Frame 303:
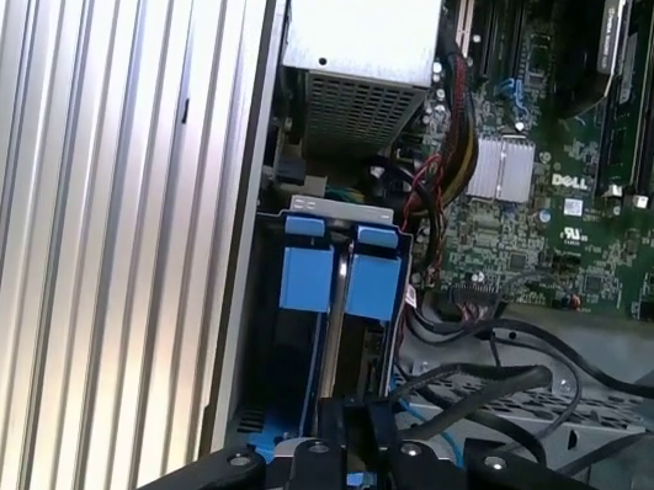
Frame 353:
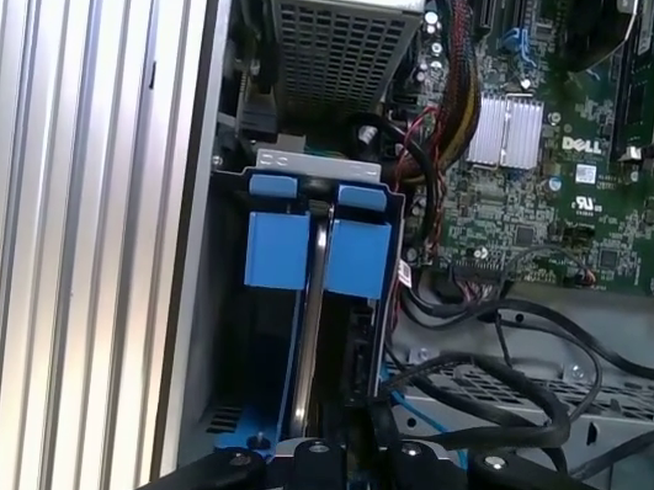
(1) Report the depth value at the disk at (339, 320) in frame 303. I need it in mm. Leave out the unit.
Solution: 211
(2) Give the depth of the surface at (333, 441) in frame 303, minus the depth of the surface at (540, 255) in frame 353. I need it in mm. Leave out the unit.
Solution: -214
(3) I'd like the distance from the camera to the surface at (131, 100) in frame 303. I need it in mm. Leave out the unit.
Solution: 359
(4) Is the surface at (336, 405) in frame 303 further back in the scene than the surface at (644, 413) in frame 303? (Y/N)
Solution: N
